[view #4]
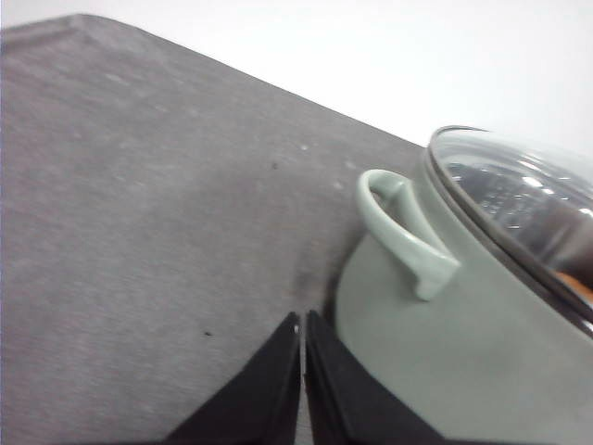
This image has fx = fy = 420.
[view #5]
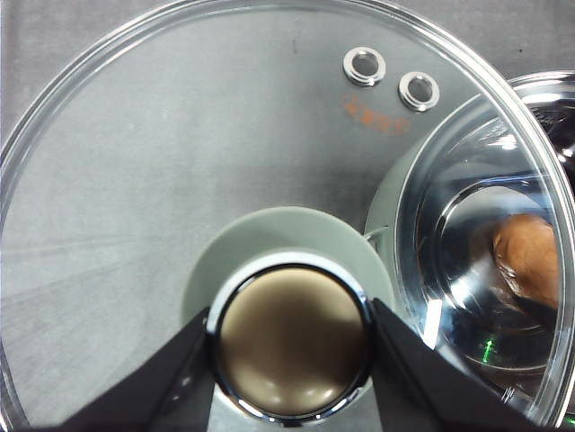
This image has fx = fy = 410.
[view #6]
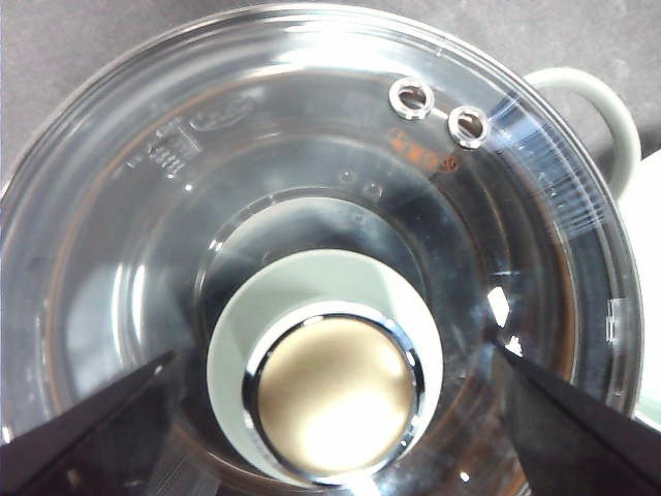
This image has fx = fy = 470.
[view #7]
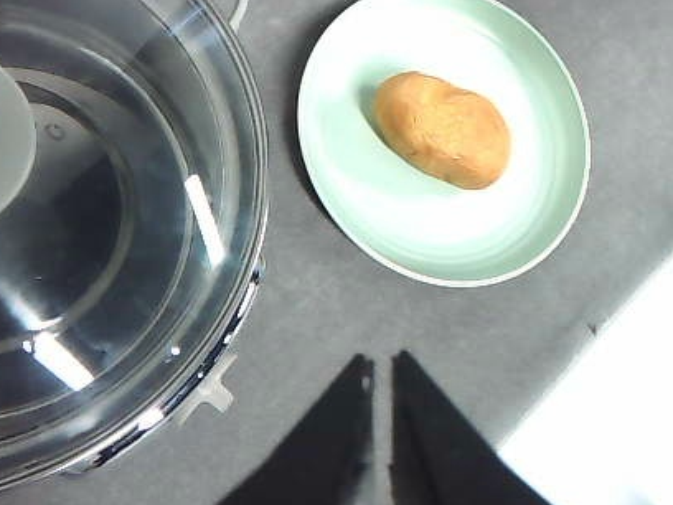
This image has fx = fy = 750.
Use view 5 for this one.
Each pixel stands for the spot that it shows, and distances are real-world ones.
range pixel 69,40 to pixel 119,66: 6.6 cm
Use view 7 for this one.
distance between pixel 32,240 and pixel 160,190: 6.5 cm
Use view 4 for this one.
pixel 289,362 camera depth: 7.8 cm
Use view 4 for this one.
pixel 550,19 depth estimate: 62.1 cm
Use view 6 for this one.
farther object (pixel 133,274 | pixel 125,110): Pixel 133,274
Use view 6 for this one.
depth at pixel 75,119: 15.8 cm
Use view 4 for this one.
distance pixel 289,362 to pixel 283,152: 44.5 cm
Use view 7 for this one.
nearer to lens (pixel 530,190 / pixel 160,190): Pixel 160,190
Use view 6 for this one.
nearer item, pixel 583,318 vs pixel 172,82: Pixel 172,82
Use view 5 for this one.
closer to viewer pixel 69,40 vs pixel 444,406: Pixel 444,406
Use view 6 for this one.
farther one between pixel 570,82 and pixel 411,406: Pixel 570,82
